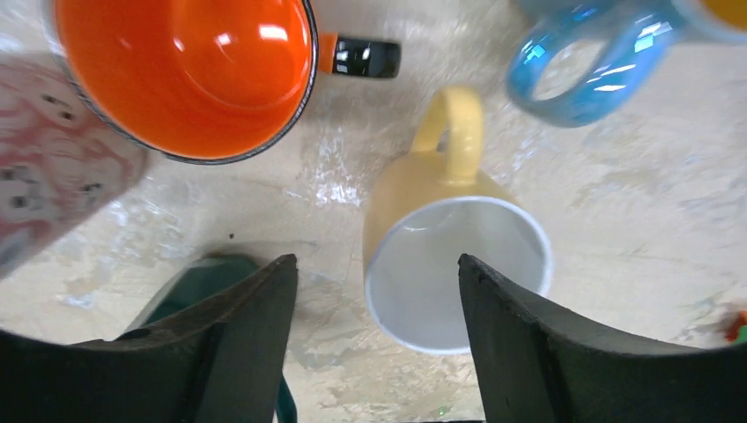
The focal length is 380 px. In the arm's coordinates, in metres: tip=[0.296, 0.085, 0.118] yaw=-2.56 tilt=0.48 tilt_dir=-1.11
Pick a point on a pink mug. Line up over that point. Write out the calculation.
Pink mug: pixel (70, 165)
Going straight down, the gripper lands at: (374, 271)
Gap right in the image ≈ -0.128 m
Gap up in the image ≈ 0.041 m
Image right, in the arm's axes = (cos(yaw), sin(yaw)) = (cos(-2.56), sin(-2.56)) = (-0.836, -0.549)
Image up, in the arm's axes = (-sin(yaw), cos(yaw)) = (0.549, -0.836)
Move = gap right × image right + gap up × image up = -0.128 × (-0.836, -0.549) + 0.041 × (0.549, -0.836) = (0.130, 0.036) m
Goal = tip + move = (0.296, 0.085) + (0.130, 0.036) = (0.426, 0.121) m
Distance to move = √(0.130² + 0.036²) = 0.135 m
Lined up to begin with (within 0.02 m)? 0.135 ≥ 0.02, so no
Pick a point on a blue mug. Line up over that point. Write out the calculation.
Blue mug: pixel (644, 25)
Going straight down, the gripper lands at: (374, 271)
Gap right in the image ≈ 0.088 m
Gap up in the image ≈ 0.092 m
Image right, in the arm's axes = (cos(yaw), sin(yaw)) = (cos(-2.56), sin(-2.56)) = (-0.836, -0.549)
Image up, in the arm's axes = (-sin(yaw), cos(yaw)) = (0.549, -0.836)
Move = gap right × image right + gap up × image up = 0.088 × (-0.836, -0.549) + 0.092 × (0.549, -0.836) = (-0.023, -0.125) m
Goal = tip + move = (0.296, 0.085) + (-0.023, -0.125) = (0.273, -0.040) m
Distance to move = √((-0.023)² + (-0.125)²) = 0.127 m
Lined up to begin with (within 0.02 m)? 0.127 ≥ 0.02, so no
